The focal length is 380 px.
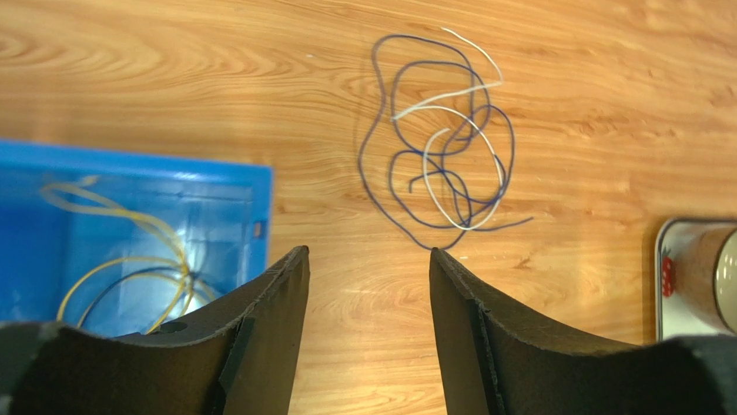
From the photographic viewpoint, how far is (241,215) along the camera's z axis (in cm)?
31.6

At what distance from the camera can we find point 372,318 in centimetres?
35.2

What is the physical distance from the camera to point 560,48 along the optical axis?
0.44m

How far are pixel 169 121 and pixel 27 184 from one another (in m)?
0.11

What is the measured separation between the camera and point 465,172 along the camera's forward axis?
391 millimetres

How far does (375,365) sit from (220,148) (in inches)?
9.34

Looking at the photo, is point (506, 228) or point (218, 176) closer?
point (218, 176)

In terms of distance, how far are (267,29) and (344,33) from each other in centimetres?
7.0

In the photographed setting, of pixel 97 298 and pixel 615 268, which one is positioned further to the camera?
pixel 615 268

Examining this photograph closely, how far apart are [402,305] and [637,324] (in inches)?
12.44

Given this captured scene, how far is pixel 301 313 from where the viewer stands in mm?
131

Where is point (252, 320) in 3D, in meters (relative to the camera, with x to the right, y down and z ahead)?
(-0.024, 0.024, 0.080)

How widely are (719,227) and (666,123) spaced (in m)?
0.14

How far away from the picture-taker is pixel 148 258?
0.962 feet

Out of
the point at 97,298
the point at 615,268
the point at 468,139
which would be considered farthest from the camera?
the point at 615,268

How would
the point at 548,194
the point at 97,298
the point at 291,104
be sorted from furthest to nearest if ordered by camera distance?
1. the point at 548,194
2. the point at 291,104
3. the point at 97,298

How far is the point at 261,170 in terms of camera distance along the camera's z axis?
0.22 m

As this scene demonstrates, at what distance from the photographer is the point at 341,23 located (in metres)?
0.36

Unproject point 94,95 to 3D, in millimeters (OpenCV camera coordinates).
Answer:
(-209, -85, 290)

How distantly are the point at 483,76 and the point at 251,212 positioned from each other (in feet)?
0.99

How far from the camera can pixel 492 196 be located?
40.0cm

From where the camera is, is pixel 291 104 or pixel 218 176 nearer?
pixel 218 176

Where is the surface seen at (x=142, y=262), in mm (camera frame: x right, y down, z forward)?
(-174, 42, 292)
